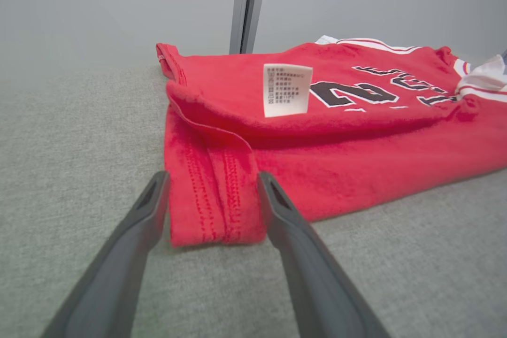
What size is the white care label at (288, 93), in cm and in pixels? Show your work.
Actual span ≈ 3.1 cm
Edges: (288, 64), (288, 115)
Apparent span = 115 - 64 = 51 px
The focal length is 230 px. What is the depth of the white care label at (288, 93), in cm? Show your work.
Depth = focal length · actual span / apparent span = 230 · 3.1 / 51 = 14.0 cm
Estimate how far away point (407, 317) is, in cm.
8.9
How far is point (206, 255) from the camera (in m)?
0.103
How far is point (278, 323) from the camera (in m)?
0.086
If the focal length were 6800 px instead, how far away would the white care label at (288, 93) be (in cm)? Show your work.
Depth = focal length · actual span / apparent span = 6800 · 3.1 / 51 = 413.3 cm
